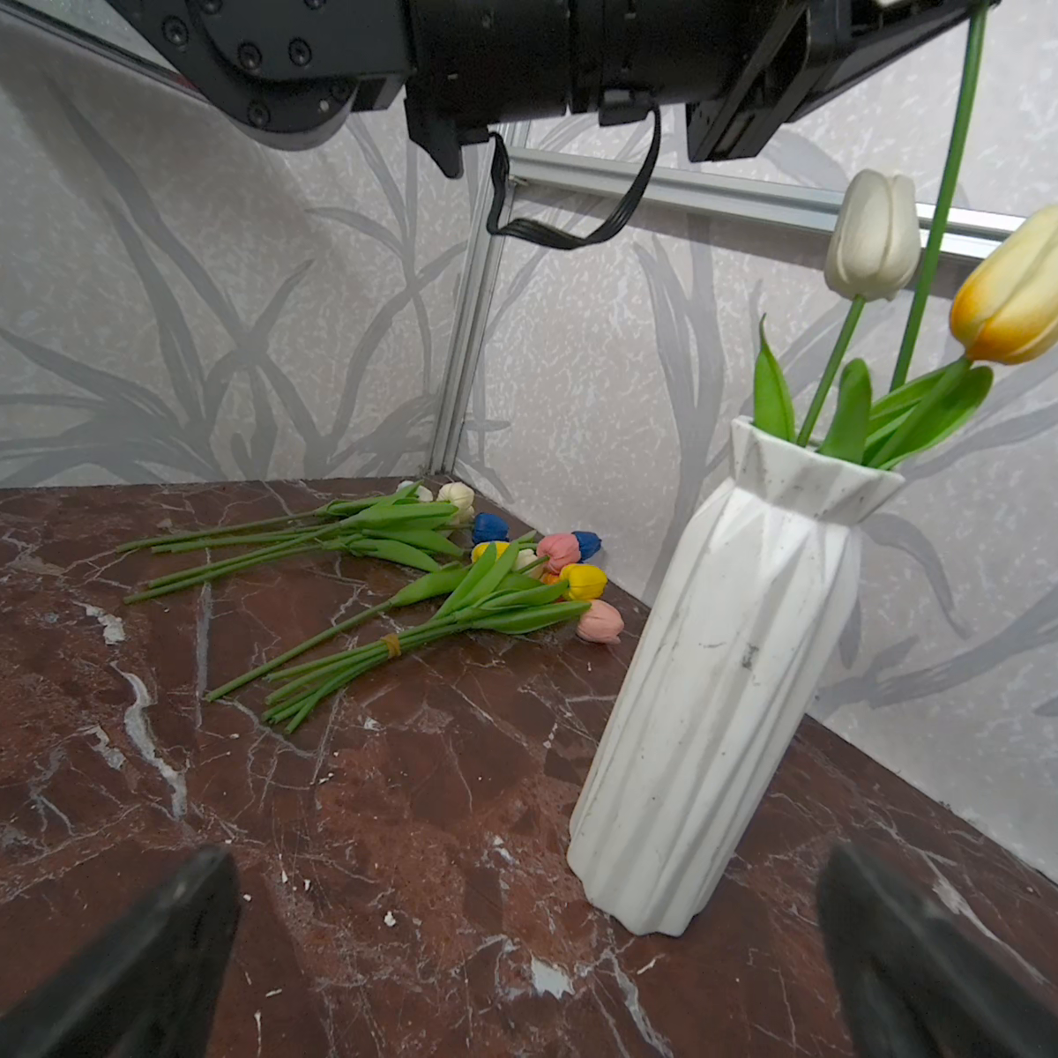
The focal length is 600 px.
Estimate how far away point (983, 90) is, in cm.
46.4
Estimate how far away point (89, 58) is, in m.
0.50
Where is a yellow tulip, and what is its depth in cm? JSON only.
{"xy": [1022, 295], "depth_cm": 20.3}
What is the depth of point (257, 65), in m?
0.17
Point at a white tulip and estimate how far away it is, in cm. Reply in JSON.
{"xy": [881, 229], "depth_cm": 21.6}
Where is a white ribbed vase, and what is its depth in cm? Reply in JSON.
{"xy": [763, 575], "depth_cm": 24.1}
